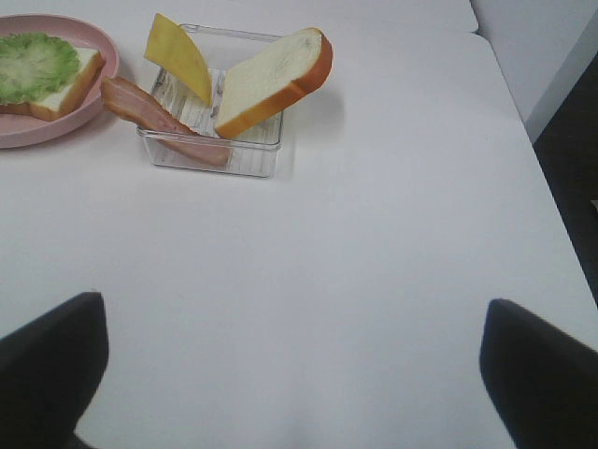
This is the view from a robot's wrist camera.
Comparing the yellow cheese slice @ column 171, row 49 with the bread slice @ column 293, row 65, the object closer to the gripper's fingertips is the bread slice.
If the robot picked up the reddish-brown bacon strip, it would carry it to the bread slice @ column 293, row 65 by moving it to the right in the frame.
